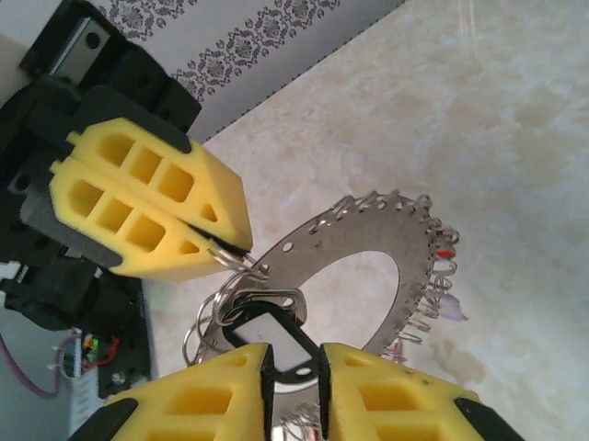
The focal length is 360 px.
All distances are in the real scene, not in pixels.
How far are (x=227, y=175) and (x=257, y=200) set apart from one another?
0.370m

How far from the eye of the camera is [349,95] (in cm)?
54.1

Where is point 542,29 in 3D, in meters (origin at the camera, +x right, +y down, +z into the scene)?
(0.308, -0.242, 0.445)

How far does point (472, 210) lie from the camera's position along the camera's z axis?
35.4 cm

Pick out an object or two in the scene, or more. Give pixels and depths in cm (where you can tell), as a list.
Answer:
- key (265, 333): 14.0 cm
- keyring (368, 231)

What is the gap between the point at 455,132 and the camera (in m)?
0.416

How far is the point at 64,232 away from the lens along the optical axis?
0.387 ft

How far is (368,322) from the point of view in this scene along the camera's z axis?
0.337 meters

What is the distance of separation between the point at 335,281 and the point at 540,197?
0.684 feet

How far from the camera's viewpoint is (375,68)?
1.800 feet

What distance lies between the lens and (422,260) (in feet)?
0.569

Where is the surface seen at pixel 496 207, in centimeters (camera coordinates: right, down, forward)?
(19.4, -1.7, 34.5)

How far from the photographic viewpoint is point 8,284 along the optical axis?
0.355m

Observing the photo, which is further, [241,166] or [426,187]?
[241,166]

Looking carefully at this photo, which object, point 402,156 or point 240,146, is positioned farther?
point 240,146

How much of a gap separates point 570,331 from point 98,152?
1.069 feet

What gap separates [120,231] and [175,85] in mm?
81

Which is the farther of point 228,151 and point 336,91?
point 228,151
